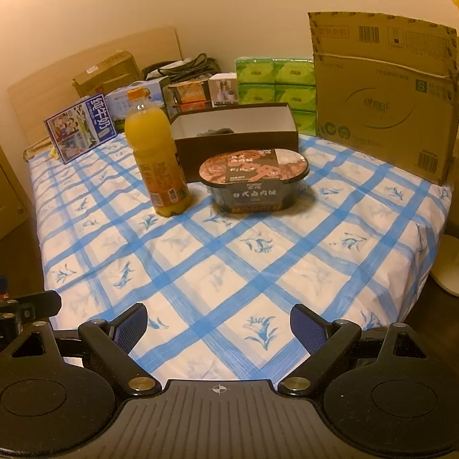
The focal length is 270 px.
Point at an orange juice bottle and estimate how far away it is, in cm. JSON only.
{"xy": [148, 128], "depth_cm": 43.4}
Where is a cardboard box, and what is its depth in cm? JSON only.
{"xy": [389, 75], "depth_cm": 42.2}
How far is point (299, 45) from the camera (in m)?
1.04
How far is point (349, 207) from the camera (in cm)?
47.9
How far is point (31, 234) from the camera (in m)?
1.51
